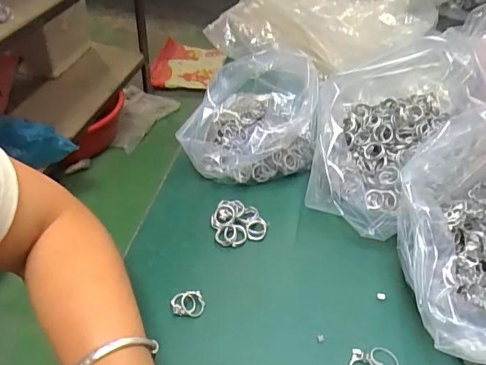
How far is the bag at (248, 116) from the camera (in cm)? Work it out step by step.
Edges: (178, 130), (315, 129)
Actual span ~ 15.0 cm
Span in the image = sqrt((315 - 178)**2 + (130 - 129)**2) = 137 px
Focal length ~ 440 px
Depth = focal length * actual span / span in the image = 440 * 15.0 / 137 = 48.2 cm
